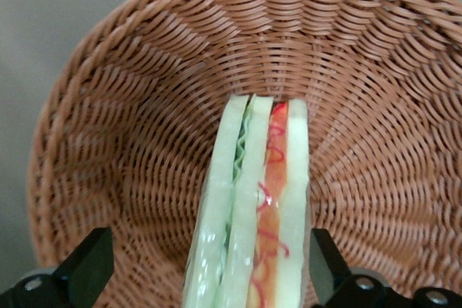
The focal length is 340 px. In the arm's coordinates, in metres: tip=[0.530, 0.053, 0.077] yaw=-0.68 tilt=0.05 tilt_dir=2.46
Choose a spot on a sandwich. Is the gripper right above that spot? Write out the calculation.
Sandwich: at (249, 217)
Where the gripper would land: (214, 233)
Gap right in the picture ≈ 0.017 m
Gap up in the picture ≈ 0.010 m
Picture right, in the arm's axes = (cos(yaw), sin(yaw)) = (cos(-0.68), sin(-0.68)) = (0.778, -0.629)
Picture up, in the arm's axes = (-sin(yaw), cos(yaw)) = (0.629, 0.778)
Move = gap right · picture right + gap up · picture up = 0.017 · (0.778, -0.629) + 0.010 · (0.629, 0.778) = (0.020, -0.003) m
Goal = tip + move = (0.530, 0.053) + (0.020, -0.003) = (0.550, 0.050) m
Distance to move = √(0.020² + (-0.003)²) = 0.02022 m
Lined up (within 0.02 m)? 0.02022 ≥ 0.02, so no
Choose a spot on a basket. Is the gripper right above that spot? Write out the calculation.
Basket: at (133, 139)
Where the gripper would land: (214, 233)
Gap right in the picture ≈ -0.063 m
Gap up in the picture ≈ 0.032 m
Picture right, in the arm's axes = (cos(yaw), sin(yaw)) = (cos(-0.68), sin(-0.68)) = (0.778, -0.629)
Picture up, in the arm's axes = (-sin(yaw), cos(yaw)) = (0.629, 0.778)
Move = gap right · picture right + gap up · picture up = -0.063 · (0.778, -0.629) + 0.032 · (0.629, 0.778) = (-0.029, 0.065) m
Goal = tip + move = (0.530, 0.053) + (-0.029, 0.065) = (0.501, 0.118) m
Distance to move = √((-0.029)² + 0.065²) = 0.071 m
Lined up (within 0.02 m)? 0.071 ≥ 0.02, so no
